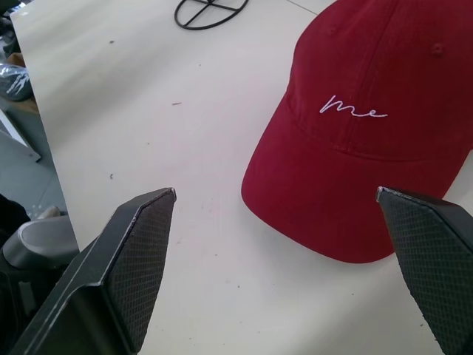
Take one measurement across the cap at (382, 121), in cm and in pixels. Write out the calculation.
Actual span ≈ 13.5 cm
Endpoints: (289, 84), (467, 155)
Apparent span = √((467 − 289)² + (155 − 84)²) = 192 px
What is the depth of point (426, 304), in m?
0.077
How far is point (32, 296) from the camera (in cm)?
40.3
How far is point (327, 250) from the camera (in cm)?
20.3
